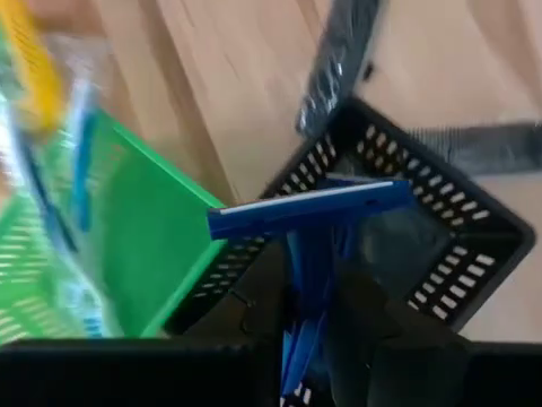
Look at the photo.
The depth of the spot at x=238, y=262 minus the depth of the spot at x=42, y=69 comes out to -49 mm.
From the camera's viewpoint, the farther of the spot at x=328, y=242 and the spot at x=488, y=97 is the spot at x=488, y=97.
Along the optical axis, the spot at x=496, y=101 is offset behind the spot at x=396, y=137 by 59 mm.
